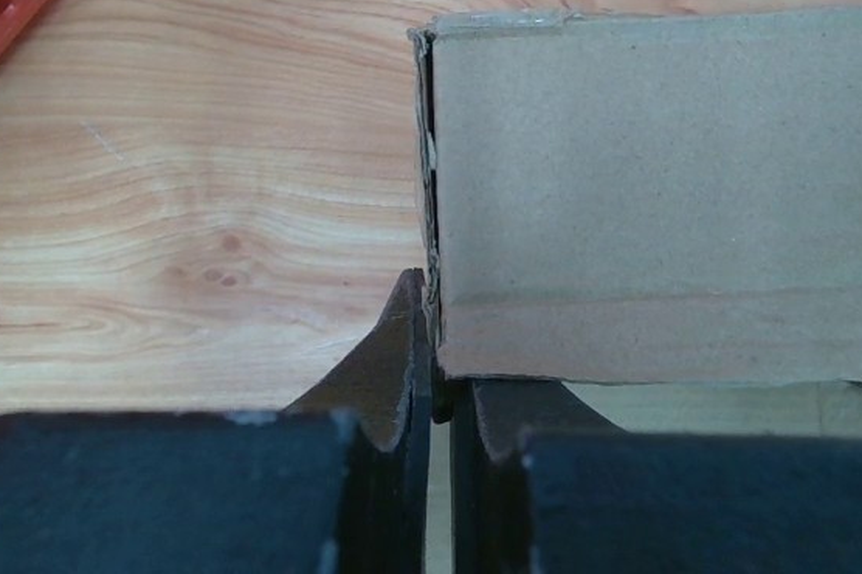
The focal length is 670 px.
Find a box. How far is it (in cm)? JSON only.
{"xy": [768, 197], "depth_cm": 9.7}
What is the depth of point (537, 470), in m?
0.032
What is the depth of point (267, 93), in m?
0.212
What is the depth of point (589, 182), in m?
0.099
